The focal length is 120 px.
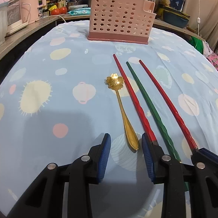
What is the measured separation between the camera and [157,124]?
0.14 metres

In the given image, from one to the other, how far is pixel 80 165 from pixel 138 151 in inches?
2.75

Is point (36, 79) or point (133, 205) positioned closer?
point (133, 205)

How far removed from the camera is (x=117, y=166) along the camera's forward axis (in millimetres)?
109

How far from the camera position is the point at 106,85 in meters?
0.18

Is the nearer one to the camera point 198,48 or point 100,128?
point 100,128

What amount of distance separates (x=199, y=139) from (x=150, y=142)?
0.10 m

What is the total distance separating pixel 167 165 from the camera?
6.5 cm

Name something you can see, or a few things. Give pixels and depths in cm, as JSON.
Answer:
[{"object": "desk", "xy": [30, 134], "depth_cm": 12.3}]

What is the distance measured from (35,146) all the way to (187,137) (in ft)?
0.64

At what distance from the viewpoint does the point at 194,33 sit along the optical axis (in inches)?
24.81

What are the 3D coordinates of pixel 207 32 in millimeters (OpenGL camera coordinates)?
(1125, 918, -764)

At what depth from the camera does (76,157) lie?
113mm

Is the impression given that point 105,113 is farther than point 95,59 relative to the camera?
No

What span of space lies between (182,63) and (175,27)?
2.174ft

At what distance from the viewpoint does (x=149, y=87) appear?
0.594 ft

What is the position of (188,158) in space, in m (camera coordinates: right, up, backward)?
(0.096, -0.063, -0.110)

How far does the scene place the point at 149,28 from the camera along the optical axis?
0.27 m
